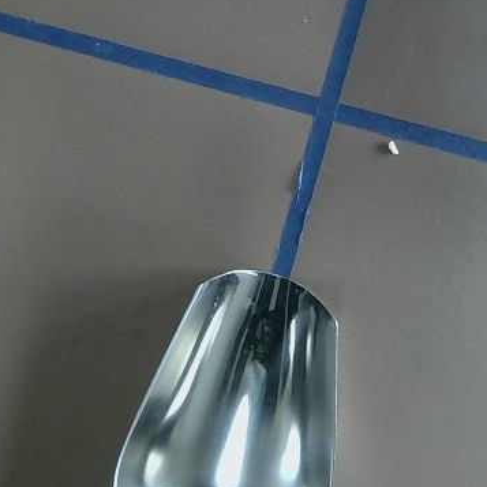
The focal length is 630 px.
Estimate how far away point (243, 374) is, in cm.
29.9
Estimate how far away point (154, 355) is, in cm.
32.0
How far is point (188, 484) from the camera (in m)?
0.291
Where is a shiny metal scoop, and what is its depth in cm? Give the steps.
Pixel: (224, 475)
Edge pixels: (138, 413), (335, 417)
Apparent span = √((335 − 138)² + (417 − 413)²) = 197 px
Actual span ≈ 9.3 cm
Depth = focal length × actual span ÷ apparent span = 630 × 9.3 ÷ 197 = 29.7 cm
